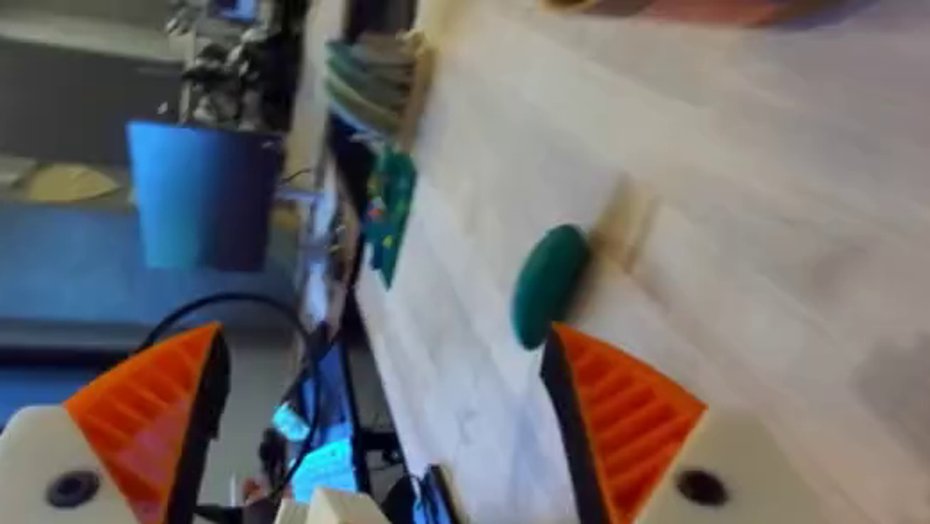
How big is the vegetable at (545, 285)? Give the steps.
True size ≈ 8.4 cm
Edge pixels: (521, 345), (571, 225)
Size in the image = √((571 - 521)² + (345 - 225)²) = 130 px
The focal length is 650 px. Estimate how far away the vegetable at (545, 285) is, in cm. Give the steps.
Distance = focal length × true size / size in the image = 650 × 8.4 / 130 = 42.0 cm
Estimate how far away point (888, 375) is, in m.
0.226
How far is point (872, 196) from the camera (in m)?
0.236
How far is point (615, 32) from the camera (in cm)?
40.1
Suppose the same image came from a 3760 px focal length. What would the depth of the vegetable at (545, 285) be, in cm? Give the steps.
Distance = focal length × true size / size in the image = 3760 × 8.4 / 130 = 243.0 cm
